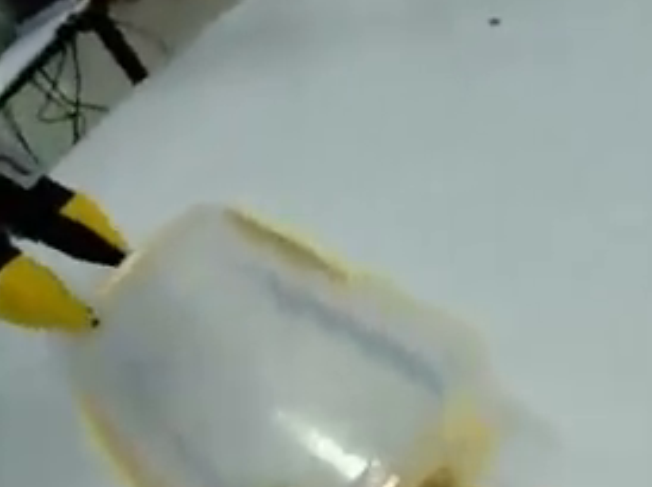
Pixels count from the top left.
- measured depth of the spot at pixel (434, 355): 8.5 in
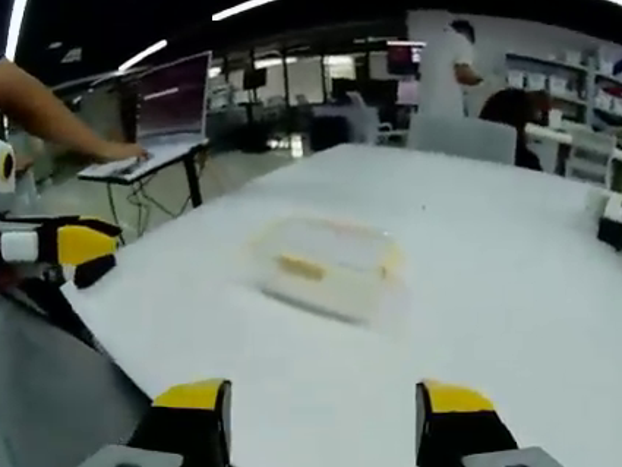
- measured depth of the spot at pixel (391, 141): 92.7 in
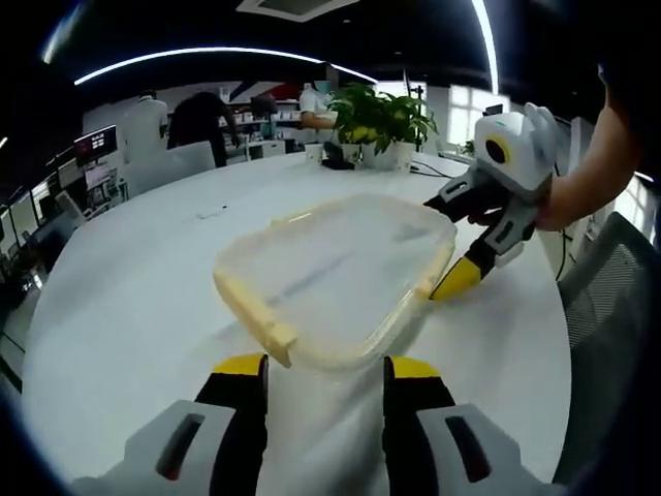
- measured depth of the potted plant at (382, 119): 23.6 in
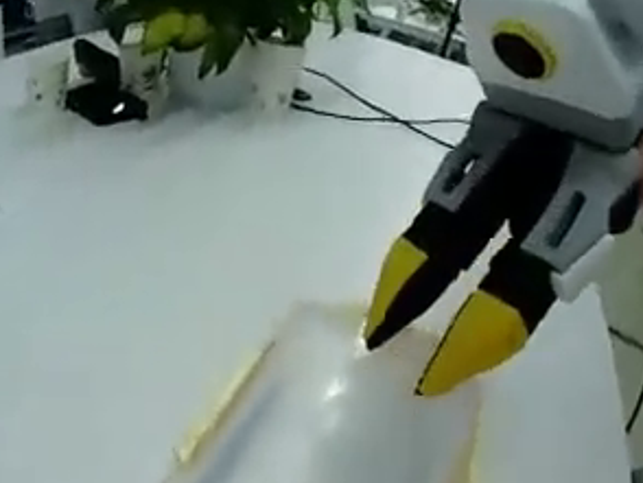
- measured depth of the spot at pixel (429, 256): 7.6 in
